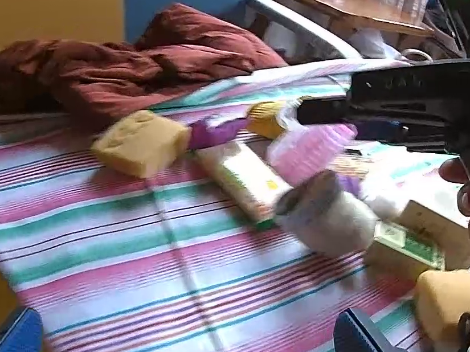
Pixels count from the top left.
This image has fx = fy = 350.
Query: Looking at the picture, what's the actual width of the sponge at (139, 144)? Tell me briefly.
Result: Looks like 7.0 centimeters.
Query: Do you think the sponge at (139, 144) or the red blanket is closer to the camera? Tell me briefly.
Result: Closer: the sponge
